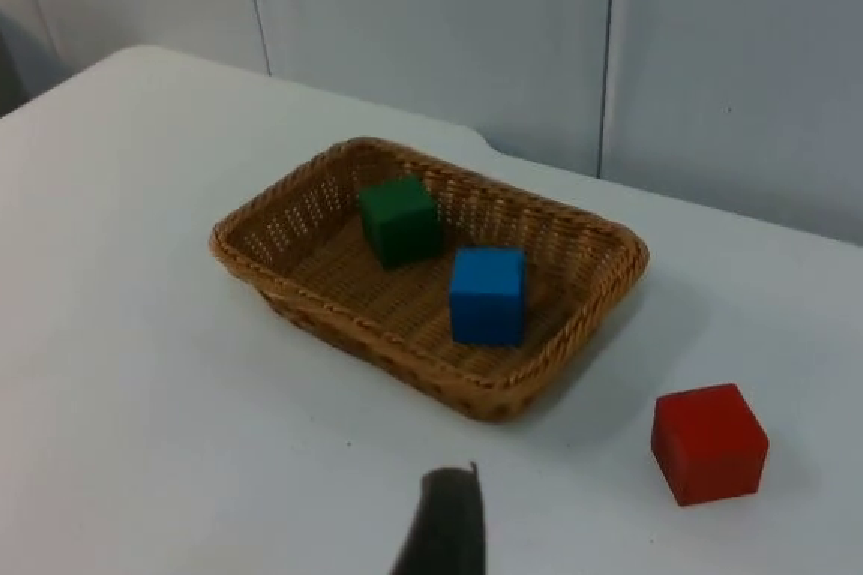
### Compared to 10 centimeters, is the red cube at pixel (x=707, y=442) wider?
no

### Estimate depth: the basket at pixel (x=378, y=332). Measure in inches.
23.7 inches

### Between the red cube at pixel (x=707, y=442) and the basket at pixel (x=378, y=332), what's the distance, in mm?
212 millimeters

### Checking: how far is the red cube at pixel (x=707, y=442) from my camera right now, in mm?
531 millimeters

